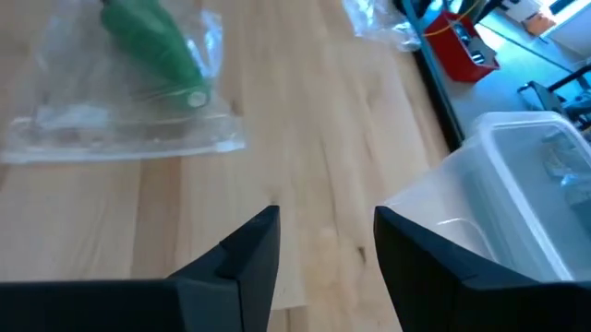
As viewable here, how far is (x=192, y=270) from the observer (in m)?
0.063

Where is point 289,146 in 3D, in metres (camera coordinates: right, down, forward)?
(-0.012, -0.022, 0.314)

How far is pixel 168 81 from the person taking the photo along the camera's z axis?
270mm

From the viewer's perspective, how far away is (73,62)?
246 mm

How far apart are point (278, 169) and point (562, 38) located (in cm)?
541.5

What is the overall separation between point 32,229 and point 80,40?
0.545 ft

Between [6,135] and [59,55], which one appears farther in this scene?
[59,55]

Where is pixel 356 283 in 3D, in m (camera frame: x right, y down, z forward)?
(0.052, 0.110, 0.282)

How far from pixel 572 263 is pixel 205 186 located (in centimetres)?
36.7

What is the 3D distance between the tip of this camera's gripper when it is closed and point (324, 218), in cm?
19.0

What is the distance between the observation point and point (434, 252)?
0.070m

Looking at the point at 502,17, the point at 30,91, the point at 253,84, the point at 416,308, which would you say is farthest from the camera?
the point at 502,17

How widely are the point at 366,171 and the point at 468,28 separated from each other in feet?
9.061

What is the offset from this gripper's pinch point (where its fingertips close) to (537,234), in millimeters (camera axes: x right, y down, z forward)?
(135, 23, 73)

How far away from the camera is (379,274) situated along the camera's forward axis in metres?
0.298

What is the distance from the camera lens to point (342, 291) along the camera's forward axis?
27.1cm

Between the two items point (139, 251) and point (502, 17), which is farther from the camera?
point (502, 17)

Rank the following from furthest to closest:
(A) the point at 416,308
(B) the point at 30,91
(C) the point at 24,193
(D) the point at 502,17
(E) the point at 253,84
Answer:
(D) the point at 502,17 → (E) the point at 253,84 → (B) the point at 30,91 → (C) the point at 24,193 → (A) the point at 416,308

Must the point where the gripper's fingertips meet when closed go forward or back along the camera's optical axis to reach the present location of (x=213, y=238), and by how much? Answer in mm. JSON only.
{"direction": "forward", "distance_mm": 130}

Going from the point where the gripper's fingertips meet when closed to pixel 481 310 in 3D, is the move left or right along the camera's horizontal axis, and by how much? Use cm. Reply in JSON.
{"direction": "right", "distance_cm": 2.1}

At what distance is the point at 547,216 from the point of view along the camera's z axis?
1.025ft

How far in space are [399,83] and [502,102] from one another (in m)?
2.769

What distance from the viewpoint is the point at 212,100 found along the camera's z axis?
29.4cm

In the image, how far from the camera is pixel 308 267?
0.874 ft

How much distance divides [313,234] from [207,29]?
25.0 cm

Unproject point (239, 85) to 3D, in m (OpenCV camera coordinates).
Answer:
(-0.066, -0.087, 0.318)
